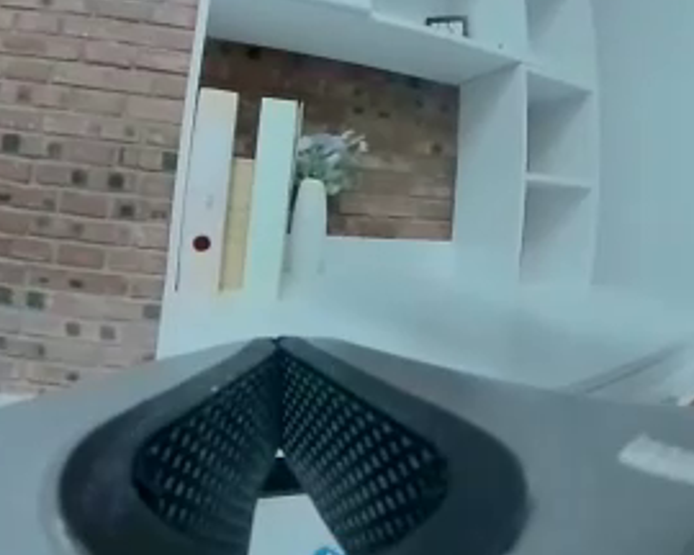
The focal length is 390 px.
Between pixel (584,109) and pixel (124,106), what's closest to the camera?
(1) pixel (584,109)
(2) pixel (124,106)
(2) pixel (124,106)
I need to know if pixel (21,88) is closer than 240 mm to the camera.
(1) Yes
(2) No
(2) No
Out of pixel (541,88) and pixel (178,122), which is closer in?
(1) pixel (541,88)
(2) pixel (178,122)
(2) pixel (178,122)
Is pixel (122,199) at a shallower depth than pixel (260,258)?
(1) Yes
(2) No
(2) No
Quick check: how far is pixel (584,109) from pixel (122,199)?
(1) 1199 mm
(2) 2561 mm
(1) 1199 mm
